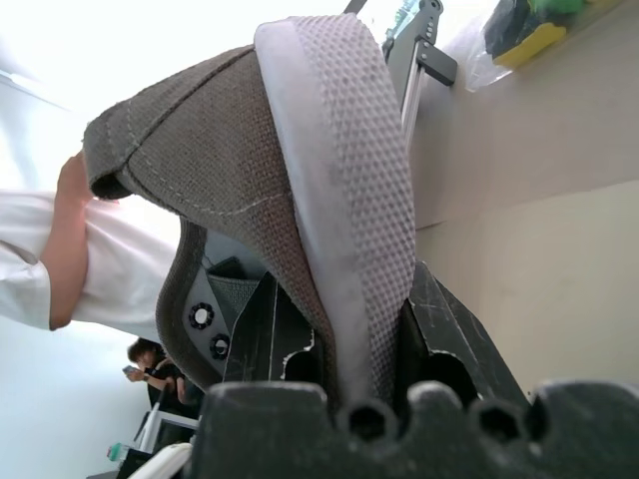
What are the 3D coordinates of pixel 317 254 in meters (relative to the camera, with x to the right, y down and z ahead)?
(0.000, 0.003, 0.063)

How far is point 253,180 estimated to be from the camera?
0.067 m

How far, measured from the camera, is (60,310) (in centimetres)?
81.8

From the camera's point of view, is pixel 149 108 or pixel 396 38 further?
pixel 396 38

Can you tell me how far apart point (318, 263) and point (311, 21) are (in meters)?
0.043

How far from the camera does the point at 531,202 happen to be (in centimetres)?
34.2

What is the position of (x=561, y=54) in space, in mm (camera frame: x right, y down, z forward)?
(236, -178, 377)

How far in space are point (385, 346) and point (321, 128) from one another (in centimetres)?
3.8

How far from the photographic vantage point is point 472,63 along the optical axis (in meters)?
0.514

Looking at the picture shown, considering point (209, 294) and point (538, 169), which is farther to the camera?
point (538, 169)

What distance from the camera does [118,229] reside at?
2.844 feet

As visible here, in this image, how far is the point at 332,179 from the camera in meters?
0.063

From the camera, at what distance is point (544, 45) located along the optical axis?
0.391m

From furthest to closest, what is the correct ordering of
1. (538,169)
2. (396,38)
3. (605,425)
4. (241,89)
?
(396,38), (538,169), (241,89), (605,425)

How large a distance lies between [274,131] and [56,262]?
35.59 inches

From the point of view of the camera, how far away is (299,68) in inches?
2.55

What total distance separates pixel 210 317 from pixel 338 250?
71mm

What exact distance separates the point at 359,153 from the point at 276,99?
0.016 meters

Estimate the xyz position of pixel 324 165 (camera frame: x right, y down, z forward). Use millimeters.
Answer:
(1, -12, 63)

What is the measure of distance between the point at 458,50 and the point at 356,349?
0.603 metres

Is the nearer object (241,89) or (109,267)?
(241,89)

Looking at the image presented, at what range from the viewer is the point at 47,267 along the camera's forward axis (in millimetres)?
794

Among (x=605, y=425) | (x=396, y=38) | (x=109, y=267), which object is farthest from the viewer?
(x=109, y=267)
